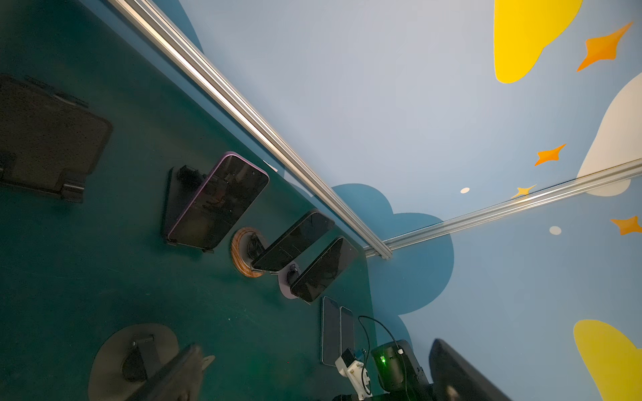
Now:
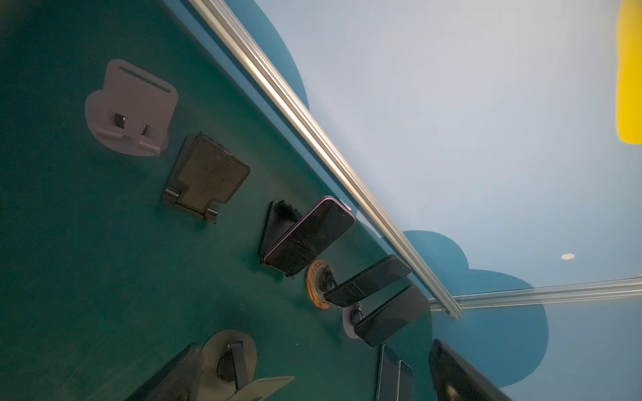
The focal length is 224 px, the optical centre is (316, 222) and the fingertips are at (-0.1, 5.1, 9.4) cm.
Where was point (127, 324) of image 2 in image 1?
out of view
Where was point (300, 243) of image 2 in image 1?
[209, 211]
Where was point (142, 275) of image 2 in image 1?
out of view
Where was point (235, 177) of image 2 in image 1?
[91, 136]
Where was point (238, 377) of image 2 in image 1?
[148, 374]
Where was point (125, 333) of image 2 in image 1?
out of view
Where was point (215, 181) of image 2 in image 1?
[60, 144]
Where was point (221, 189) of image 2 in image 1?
[76, 155]
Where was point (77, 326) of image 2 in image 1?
out of view
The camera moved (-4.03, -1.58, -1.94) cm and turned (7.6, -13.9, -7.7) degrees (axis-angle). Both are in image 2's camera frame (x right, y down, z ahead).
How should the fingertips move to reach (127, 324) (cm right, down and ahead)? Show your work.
Same point in image 1: out of view, so can't triangulate
Depth by eye: about 23.5 cm
Right of the camera: about -19.8 cm
Down from the camera: about 9.9 cm
From the fingertips = (right, down, depth) - fingertips = (-19.8, 9.9, 23.5) - (-0.1, 5.1, 9.4) = (-19.7, 4.8, 14.1) cm
Between the fingers? no
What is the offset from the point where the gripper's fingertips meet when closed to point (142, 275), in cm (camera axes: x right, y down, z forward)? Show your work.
Same point in image 1: out of view, so can't triangulate
Depth by eye: about 25.5 cm
Right of the camera: about -19.7 cm
Down from the camera: about 5.6 cm
From the fingertips = (right, down, depth) - fingertips = (-19.7, 5.6, 25.5) - (-0.1, 5.1, 9.4) = (-19.6, 0.5, 16.1) cm
Between the fingers? no
